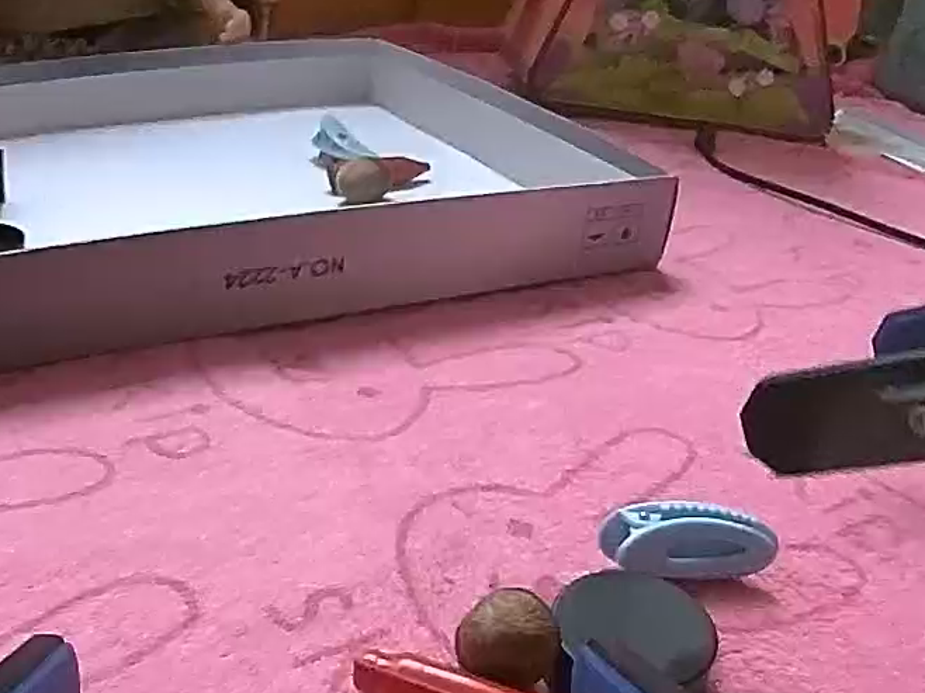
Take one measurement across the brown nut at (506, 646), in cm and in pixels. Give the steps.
Real size ≈ 1.7 cm
Opposite edges: (497, 682), (522, 589)
Size in pixels = √((522 - 497)² + (682 - 589)²) = 96 px
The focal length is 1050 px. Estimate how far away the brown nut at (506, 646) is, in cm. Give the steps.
Depth = focal length · real size / size in pixels = 1050 · 1.7 / 96 = 18.6 cm
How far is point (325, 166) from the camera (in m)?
0.44
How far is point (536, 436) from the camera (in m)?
0.27
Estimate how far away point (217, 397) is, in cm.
27.2
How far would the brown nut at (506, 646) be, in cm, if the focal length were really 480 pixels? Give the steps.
Depth = focal length · real size / size in pixels = 480 · 1.7 / 96 = 8.5 cm
